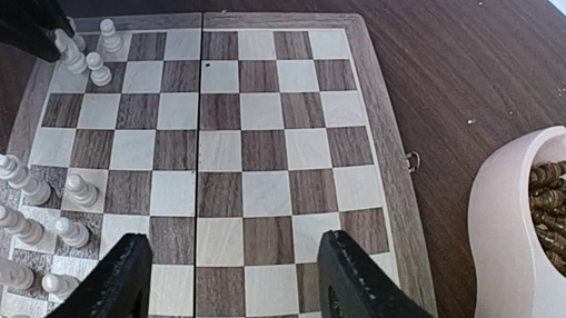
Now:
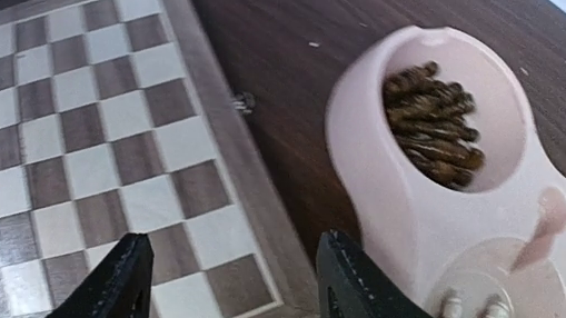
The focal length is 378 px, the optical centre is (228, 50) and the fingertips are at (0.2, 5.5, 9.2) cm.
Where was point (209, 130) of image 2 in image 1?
[381, 181]
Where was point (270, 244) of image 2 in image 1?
[412, 293]
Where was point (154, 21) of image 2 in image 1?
[341, 66]
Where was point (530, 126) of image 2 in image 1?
out of view
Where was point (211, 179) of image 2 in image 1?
[376, 226]
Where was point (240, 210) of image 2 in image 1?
[394, 258]
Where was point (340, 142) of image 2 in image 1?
[480, 217]
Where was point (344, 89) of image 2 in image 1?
[492, 169]
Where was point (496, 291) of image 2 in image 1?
out of view
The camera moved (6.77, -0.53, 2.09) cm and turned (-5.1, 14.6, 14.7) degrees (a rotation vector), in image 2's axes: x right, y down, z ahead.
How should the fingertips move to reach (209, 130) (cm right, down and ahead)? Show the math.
Same point in image 1: (381, 181)
Lens distortion: too large to triangulate
Depth by eye ≈ 23.0 cm
Right of the camera = (x − centre x) × depth ÷ focal length = (209 − 228) × 23.0 ÷ 378 = -1.2 cm
Down from the camera = (y − centre y) × depth ÷ focal length = (130 − 50) × 23.0 ÷ 378 = 4.9 cm
Offset = (right, down, depth) − fingertips = (-1.2, 4.9, 23.0) − (0.2, 5.5, 9.2) = (-1.4, -0.6, 13.8) cm
If I closed now, would that point be between the fingertips? no
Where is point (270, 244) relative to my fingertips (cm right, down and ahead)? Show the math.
Same point in image 1: (412, 293)
Lens distortion: too large to triangulate
Depth by eye ≈ 19.0 cm
Right of the camera ≈ 2.3 cm
Down from the camera ≈ 10.7 cm
Offset = (right, down, depth) − fingertips = (2.3, 10.7, 19.0) − (0.2, 5.5, 9.2) = (2.1, 5.2, 9.8) cm
If I closed now, would that point be between the fingertips? no
